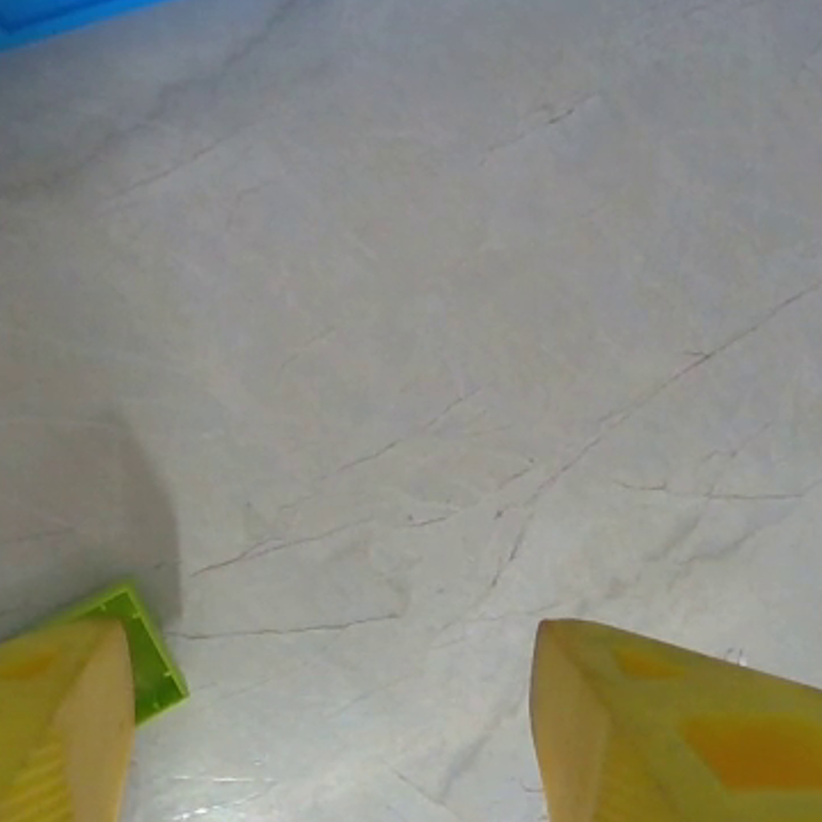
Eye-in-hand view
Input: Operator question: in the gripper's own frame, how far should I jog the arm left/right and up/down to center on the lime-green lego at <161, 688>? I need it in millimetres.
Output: left: 39, then down: 98
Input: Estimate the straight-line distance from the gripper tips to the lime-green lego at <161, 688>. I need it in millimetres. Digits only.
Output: 137
